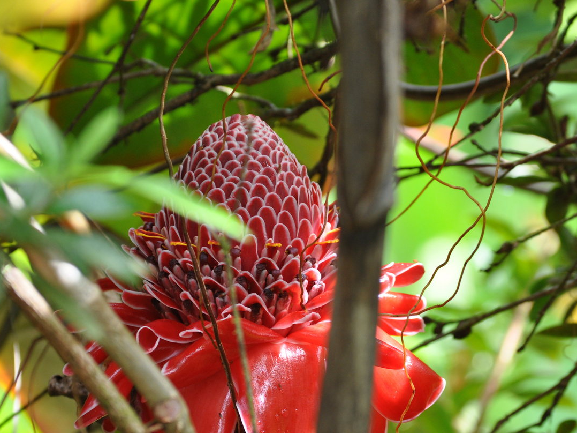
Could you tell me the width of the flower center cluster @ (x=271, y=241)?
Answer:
8.8 cm
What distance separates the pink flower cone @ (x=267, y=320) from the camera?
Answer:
36.8 cm
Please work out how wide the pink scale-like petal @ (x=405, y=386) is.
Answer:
3.0 cm
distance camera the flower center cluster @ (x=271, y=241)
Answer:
37.1 cm
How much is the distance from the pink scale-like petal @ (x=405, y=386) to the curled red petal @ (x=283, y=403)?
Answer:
5.3 cm
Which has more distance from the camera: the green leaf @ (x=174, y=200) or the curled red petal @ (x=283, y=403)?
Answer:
the curled red petal
